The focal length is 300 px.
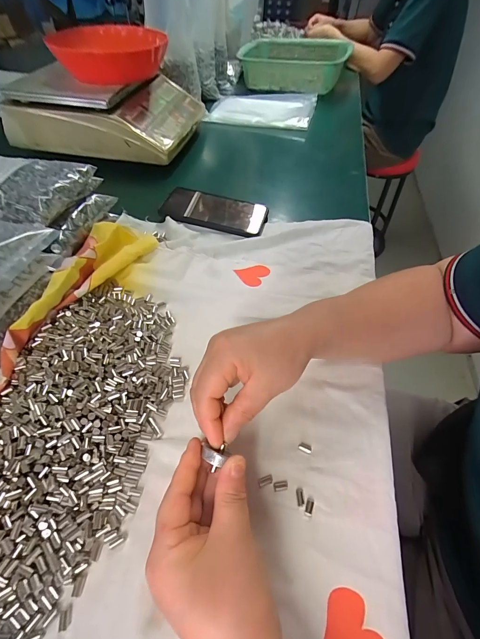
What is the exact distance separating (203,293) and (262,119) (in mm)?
575

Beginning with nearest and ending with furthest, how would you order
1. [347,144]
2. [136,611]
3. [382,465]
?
[136,611], [382,465], [347,144]

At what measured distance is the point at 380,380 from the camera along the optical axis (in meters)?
0.310

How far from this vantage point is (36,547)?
20.8 cm

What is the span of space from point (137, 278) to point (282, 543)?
32.5cm

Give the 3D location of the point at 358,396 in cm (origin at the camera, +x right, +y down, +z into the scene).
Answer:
(11.6, 7.8, 29.8)

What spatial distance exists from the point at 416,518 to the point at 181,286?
0.438m

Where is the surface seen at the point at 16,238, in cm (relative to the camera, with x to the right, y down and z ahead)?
(-22.0, -7.9, 30.1)

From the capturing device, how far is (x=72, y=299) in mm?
351

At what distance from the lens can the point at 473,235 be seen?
5.780ft

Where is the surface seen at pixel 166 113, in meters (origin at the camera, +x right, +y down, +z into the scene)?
(-0.144, -0.399, 0.617)

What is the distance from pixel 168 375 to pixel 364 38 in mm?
1607

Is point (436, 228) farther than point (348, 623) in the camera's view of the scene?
Yes

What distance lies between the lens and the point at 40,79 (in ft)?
1.857

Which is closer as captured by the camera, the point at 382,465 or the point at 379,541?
the point at 379,541

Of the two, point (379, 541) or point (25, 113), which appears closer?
point (379, 541)

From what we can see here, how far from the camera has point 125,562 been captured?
21.0 cm

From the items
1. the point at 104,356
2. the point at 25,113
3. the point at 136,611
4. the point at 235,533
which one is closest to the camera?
the point at 235,533

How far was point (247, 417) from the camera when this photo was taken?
0.715ft

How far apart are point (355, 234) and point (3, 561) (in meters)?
0.531

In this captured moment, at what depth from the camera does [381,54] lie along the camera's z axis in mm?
945

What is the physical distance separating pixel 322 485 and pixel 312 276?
0.255m

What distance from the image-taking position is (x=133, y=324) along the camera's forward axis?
1.124 ft
